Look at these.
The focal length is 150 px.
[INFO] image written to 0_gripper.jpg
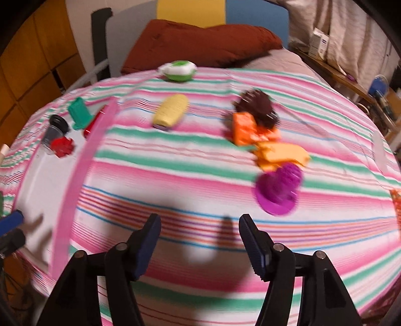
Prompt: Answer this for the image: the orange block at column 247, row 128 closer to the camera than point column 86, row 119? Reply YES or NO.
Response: YES

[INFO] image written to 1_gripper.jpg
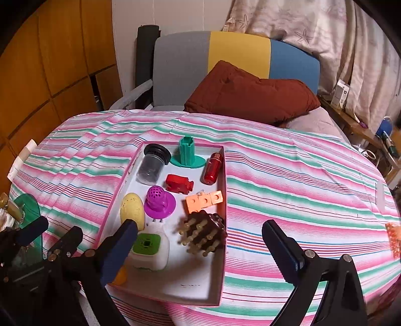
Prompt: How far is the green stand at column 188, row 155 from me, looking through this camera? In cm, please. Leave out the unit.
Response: 29.7

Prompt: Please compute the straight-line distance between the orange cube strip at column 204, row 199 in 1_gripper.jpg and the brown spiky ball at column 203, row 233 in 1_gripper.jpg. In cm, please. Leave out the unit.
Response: 7.0

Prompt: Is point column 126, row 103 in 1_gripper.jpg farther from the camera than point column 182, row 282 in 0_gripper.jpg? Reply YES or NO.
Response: YES

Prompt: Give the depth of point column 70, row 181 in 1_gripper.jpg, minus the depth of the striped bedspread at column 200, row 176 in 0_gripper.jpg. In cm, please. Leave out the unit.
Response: 13.0

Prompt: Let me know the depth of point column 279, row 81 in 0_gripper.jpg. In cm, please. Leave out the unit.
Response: 30.2

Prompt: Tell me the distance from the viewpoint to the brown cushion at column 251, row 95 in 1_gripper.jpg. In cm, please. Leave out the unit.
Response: 48.4

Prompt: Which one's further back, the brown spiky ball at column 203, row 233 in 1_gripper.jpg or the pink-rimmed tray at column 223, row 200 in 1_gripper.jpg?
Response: pink-rimmed tray

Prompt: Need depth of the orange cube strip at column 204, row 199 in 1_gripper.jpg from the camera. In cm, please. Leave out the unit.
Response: 24.7

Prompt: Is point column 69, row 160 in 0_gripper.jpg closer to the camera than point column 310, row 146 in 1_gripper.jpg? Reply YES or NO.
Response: YES

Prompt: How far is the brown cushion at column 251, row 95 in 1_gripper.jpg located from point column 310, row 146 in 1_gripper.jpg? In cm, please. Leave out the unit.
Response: 27.8

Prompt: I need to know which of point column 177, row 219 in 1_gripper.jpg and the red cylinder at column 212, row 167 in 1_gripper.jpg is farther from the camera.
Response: red cylinder at column 212, row 167 in 1_gripper.jpg

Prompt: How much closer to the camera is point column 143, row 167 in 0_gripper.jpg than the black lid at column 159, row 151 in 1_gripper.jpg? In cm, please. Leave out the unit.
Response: 10.9

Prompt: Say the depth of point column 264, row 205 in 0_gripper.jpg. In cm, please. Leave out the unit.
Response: 14.7

